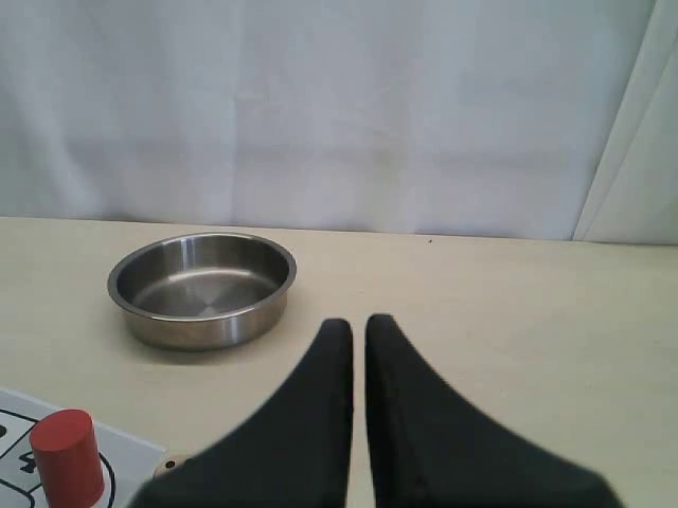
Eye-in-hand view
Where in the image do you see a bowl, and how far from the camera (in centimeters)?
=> column 201, row 288, 57.0 cm
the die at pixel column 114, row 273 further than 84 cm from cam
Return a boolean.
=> This photo doesn't show any die.
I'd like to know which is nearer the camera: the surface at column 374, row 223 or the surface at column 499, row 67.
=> The surface at column 499, row 67.
